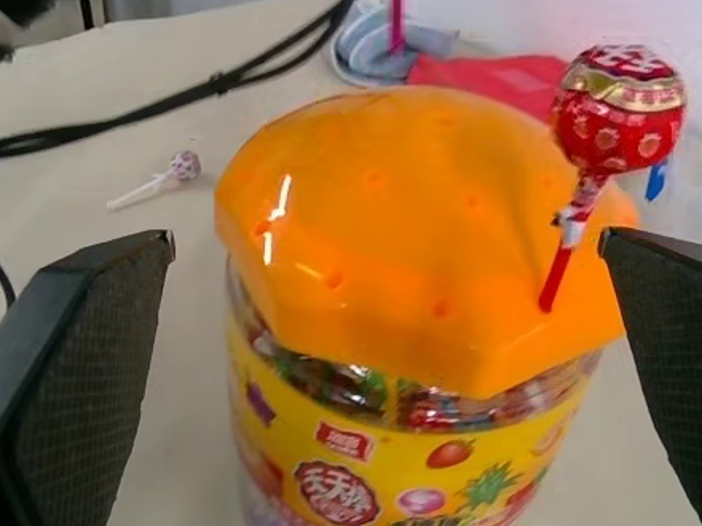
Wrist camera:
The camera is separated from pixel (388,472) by 0.202 m.
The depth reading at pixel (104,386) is 0.075 m.
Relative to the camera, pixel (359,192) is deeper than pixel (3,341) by 0.112 m.
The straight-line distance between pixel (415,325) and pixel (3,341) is 0.107 m.
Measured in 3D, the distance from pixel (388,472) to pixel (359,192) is 0.090 m.
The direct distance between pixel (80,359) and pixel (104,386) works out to 0.007 m.
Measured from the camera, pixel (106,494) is 0.076 m away.
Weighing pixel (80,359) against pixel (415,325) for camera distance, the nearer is pixel (80,359).
